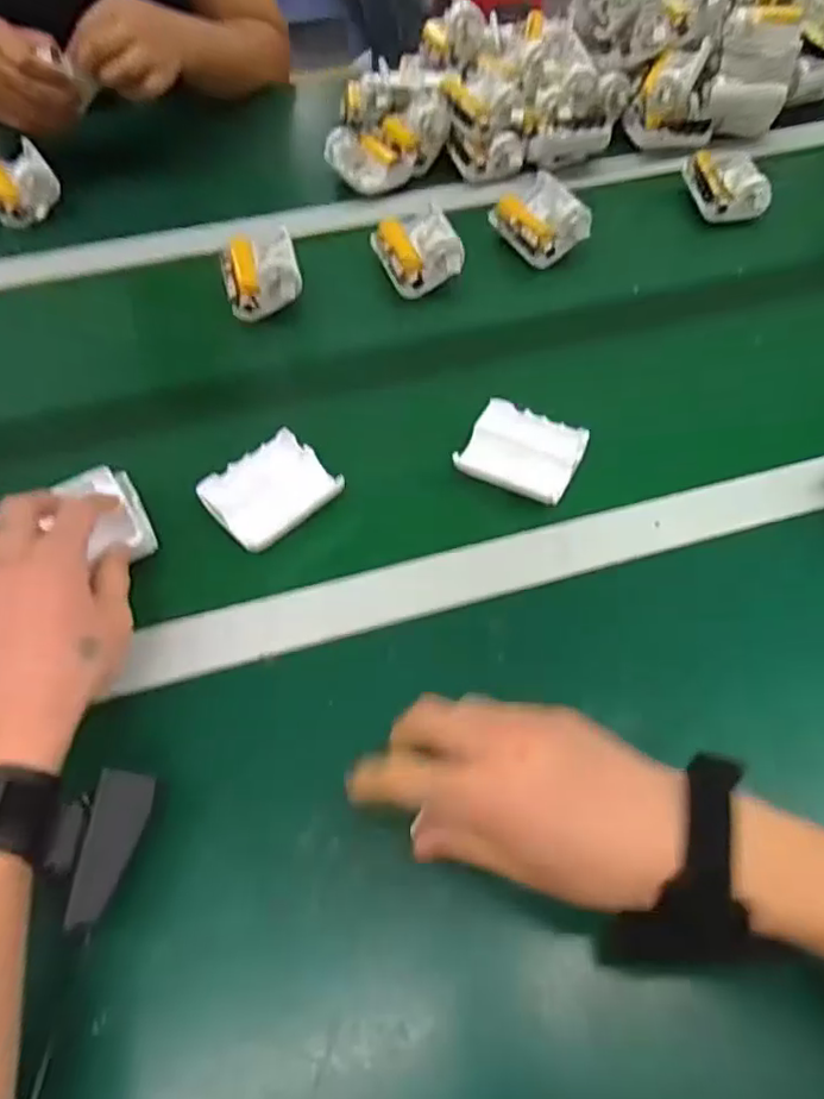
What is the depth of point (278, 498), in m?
0.489
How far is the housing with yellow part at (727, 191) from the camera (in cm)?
70.2
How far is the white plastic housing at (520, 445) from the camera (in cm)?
51.6
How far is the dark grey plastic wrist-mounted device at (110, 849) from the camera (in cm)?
33.7
